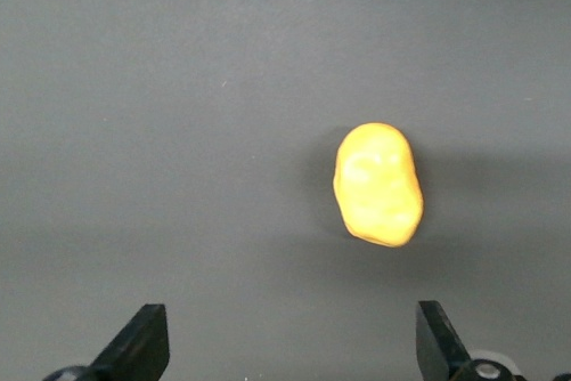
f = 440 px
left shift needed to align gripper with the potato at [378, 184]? no
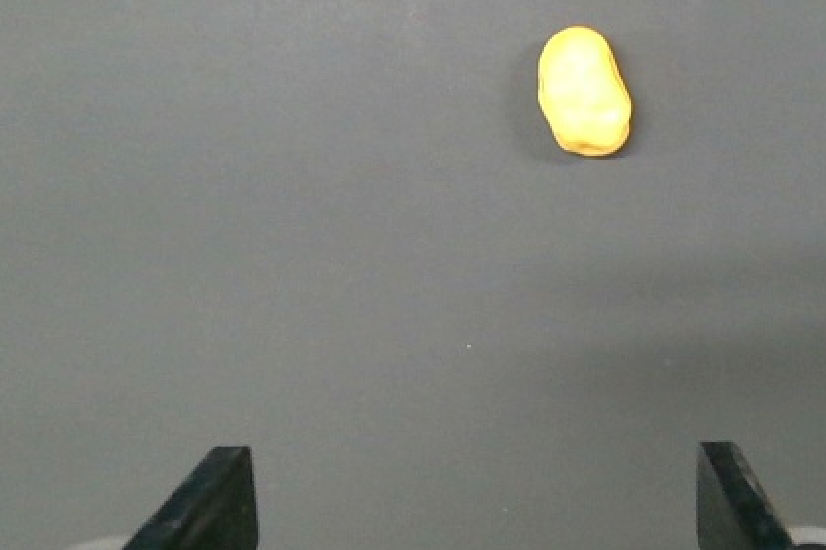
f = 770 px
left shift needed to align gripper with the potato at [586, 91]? no
